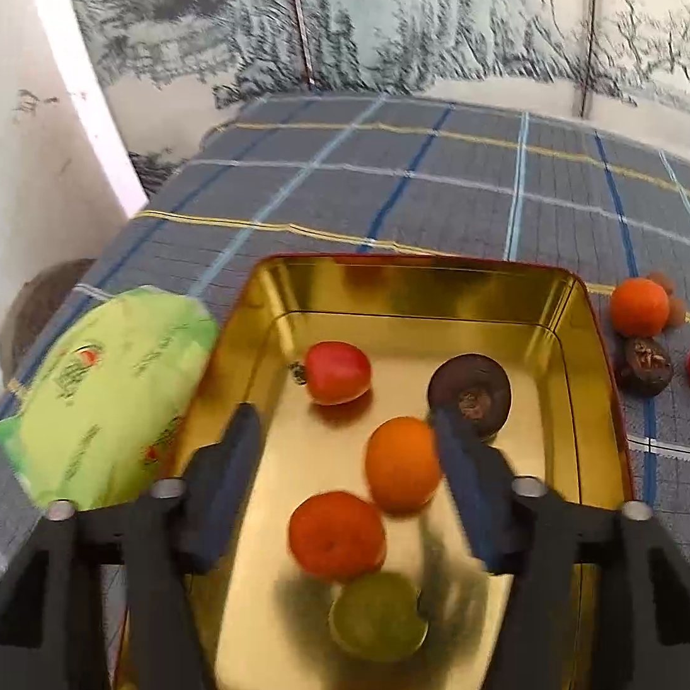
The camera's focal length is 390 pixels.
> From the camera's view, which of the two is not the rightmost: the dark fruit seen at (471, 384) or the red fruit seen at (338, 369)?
The red fruit.
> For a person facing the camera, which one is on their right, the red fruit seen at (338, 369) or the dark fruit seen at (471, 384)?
The red fruit.
